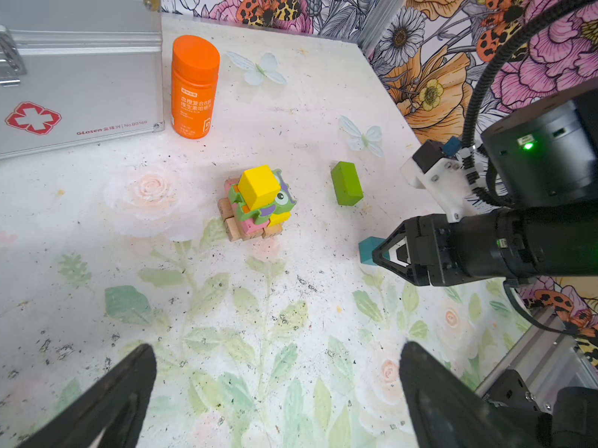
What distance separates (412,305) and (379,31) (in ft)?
2.204

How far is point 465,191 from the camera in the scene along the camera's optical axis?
274 mm

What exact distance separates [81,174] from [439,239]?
0.387 meters

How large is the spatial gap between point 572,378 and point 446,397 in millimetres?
623

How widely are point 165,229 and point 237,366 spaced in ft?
0.533

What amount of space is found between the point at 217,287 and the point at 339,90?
46.9cm

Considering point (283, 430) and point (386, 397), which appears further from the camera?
point (386, 397)

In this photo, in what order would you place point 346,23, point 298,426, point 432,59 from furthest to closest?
point 346,23 → point 432,59 → point 298,426

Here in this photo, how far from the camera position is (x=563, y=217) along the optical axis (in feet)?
0.652

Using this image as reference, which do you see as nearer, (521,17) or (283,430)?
(283,430)

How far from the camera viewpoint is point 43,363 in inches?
7.86

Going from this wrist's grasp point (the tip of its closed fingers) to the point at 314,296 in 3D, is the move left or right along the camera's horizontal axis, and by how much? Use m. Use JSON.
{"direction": "right", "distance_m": 0.026}

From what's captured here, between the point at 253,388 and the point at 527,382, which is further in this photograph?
the point at 527,382

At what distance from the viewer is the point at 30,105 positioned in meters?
0.212

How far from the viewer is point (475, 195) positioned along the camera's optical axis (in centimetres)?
27.1

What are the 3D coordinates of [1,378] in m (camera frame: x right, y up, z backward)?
(-0.237, -0.115, -0.186)

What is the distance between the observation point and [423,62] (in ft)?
2.061

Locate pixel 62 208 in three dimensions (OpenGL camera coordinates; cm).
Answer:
(-25.0, 1.5, -24.6)

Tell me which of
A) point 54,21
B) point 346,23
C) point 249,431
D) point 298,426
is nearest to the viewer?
point 54,21

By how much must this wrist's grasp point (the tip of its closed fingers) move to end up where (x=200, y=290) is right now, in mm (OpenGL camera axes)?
(-103, -21, -179)

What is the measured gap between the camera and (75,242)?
9.46 inches

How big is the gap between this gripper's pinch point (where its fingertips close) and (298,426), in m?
0.227

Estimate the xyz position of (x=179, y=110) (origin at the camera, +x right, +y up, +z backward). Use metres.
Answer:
(-0.150, 0.133, -0.301)

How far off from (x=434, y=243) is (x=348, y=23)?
2.142ft

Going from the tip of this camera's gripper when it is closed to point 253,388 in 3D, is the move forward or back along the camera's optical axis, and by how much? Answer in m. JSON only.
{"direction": "forward", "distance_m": 0.167}

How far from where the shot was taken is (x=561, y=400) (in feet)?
0.970

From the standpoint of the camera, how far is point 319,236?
37.2cm
